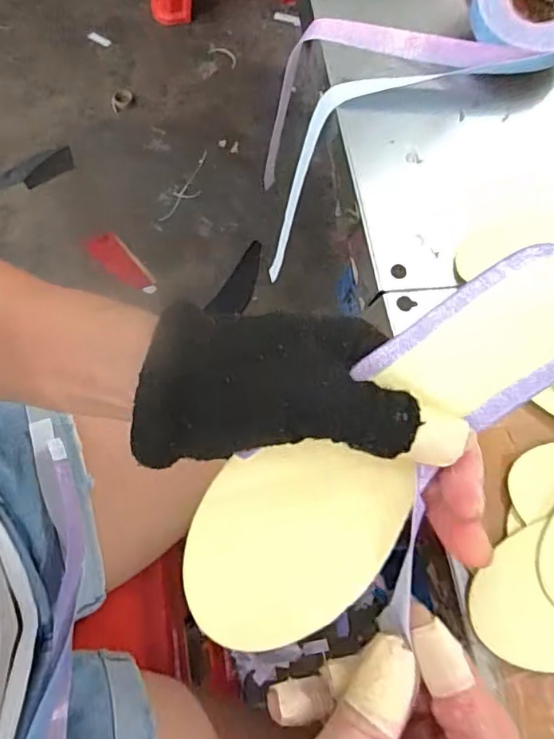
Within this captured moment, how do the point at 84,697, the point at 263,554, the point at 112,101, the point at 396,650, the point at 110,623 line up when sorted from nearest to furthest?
the point at 396,650 < the point at 263,554 < the point at 84,697 < the point at 110,623 < the point at 112,101

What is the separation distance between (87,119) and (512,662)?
1266mm

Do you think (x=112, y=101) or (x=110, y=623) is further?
(x=112, y=101)

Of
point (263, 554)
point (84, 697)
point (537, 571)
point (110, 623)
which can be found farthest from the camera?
point (110, 623)

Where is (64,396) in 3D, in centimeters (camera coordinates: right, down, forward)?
(-9.6, 1.1, 23.7)

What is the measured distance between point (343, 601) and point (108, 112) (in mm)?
1257

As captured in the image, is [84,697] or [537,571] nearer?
[537,571]

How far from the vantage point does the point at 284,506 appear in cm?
21.8

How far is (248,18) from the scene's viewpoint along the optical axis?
4.228ft

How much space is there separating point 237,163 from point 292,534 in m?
1.089

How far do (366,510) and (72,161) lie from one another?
119.6 centimetres

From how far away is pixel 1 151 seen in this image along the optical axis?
3.740 ft

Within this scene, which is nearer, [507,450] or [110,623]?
[507,450]

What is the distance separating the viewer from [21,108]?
1.166m

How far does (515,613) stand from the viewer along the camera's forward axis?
298 millimetres

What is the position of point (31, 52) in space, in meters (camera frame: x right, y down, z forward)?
(-0.605, -0.781, 1.210)

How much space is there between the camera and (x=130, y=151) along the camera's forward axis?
46.15 inches

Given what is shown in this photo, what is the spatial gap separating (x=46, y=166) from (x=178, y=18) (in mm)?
525

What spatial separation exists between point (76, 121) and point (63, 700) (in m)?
1.176

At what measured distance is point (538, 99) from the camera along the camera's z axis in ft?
1.310

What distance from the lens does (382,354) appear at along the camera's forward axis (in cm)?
21.5

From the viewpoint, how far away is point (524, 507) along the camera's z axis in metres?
0.314

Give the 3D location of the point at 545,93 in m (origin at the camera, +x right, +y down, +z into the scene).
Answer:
(0.192, -0.203, 0.398)
